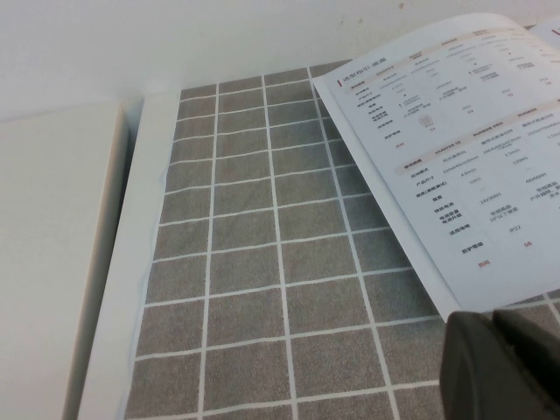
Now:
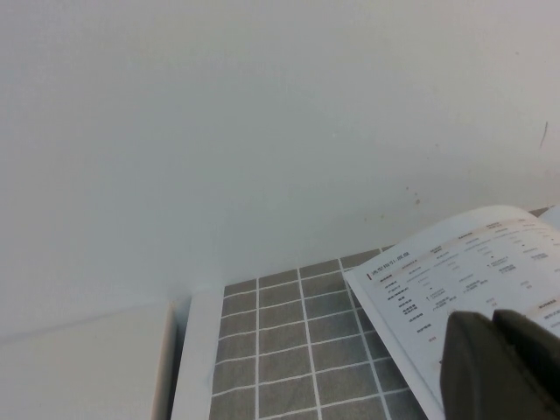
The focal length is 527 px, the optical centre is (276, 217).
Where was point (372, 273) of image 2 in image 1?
[343, 79]
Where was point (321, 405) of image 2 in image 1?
[278, 206]
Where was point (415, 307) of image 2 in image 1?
[385, 114]
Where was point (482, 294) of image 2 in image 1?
[459, 101]
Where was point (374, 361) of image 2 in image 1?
[337, 168]
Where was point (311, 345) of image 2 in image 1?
[272, 150]
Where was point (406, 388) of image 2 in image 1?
[367, 193]
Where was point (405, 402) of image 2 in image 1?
[364, 205]
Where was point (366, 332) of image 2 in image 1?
[330, 140]
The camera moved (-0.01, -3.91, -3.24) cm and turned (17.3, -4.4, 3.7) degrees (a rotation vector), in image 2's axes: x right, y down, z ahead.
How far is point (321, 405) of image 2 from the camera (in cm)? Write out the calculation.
Match in image 1: (278, 206)
Lens distortion: small
Corrected for the turn = (278, 206) rotated by (-17.3, 4.4, -3.7) degrees = (324, 368)
Disparity in y = 368 − 405 = -37 px
Pixels from centre = 368 − 217 = 151 px
Depth = (focal length × move down − pixels from centre × move ahead) / disparity = (527 × (-3.91) − 151 × (-3.24)) / (-37) = (-2060.57 − (-489.24)) / (-37) = -1571.33 / (-37) = 42.5 cm
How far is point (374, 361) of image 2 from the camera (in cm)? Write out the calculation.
Match in image 1: (337, 168)
Lens distortion: small
Corrected for the turn = (337, 168) rotated by (-17.3, 4.4, -3.7) degrees = (382, 324)
Disparity in y = 324 − 361 = -37 px
Pixels from centre = 324 − 217 = 107 px
Depth = (focal length × move down − pixels from centre × move ahead) / disparity = (527 × (-3.91) − 107 × (-3.24)) / (-37) = (-2060.57 − (-346.68)) / (-37) = -1713.89 / (-37) = 46.3 cm
